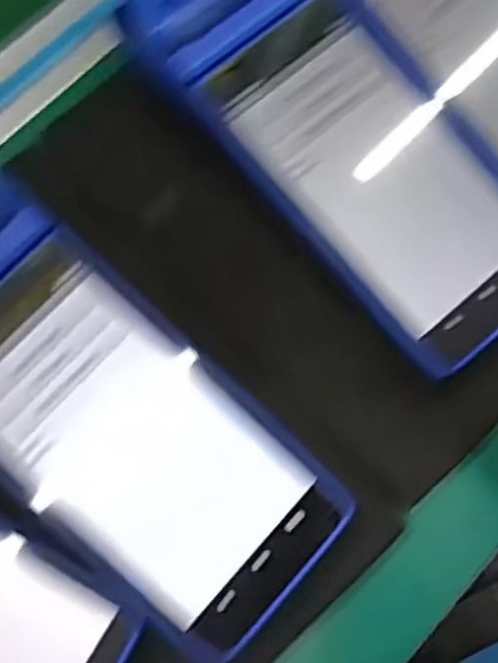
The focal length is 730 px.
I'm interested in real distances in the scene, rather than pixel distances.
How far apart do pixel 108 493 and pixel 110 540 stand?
1.7cm

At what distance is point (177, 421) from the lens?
0.927 feet

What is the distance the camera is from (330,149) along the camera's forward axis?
0.308 meters

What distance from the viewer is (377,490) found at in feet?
0.985

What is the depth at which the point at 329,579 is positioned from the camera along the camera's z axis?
295 millimetres

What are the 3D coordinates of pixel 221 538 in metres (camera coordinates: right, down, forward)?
(-0.010, 0.079, 0.276)

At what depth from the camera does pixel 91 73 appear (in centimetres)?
37.5

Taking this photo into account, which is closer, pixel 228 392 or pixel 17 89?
pixel 228 392

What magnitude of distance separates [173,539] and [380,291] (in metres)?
0.129

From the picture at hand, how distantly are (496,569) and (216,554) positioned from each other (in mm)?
287

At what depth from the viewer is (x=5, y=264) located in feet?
0.949

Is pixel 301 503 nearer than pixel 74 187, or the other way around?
pixel 301 503

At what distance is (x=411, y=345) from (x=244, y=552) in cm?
10.6

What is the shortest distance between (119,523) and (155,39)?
0.647ft

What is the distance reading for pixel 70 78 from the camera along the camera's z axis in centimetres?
37.4

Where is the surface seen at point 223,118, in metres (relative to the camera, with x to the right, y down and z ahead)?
(-0.010, -0.089, 0.307)

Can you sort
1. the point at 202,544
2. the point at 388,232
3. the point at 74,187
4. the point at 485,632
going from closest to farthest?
1. the point at 202,544
2. the point at 388,232
3. the point at 74,187
4. the point at 485,632

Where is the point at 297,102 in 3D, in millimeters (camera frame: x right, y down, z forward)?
(21, -96, 309)

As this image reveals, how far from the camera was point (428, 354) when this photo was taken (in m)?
0.297

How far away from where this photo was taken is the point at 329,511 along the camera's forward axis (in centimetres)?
28.0

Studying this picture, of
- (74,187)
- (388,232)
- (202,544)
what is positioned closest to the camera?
(202,544)

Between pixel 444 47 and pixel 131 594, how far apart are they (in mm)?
260
